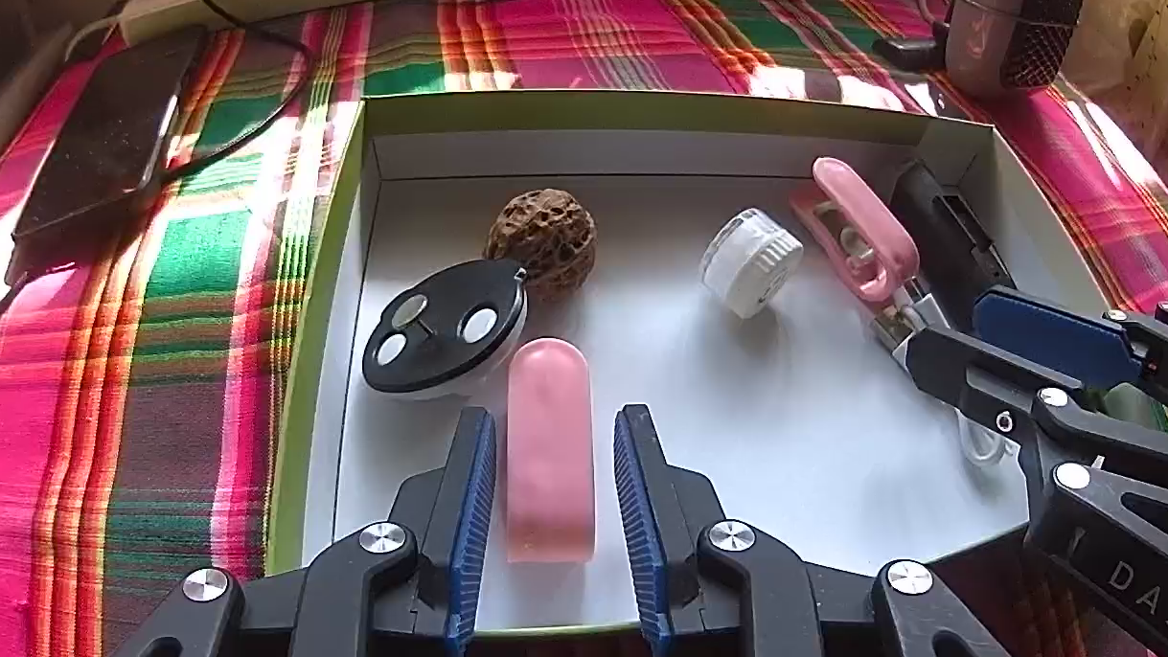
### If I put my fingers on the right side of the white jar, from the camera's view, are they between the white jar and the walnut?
no

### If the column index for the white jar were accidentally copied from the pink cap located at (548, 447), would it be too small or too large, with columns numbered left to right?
too small

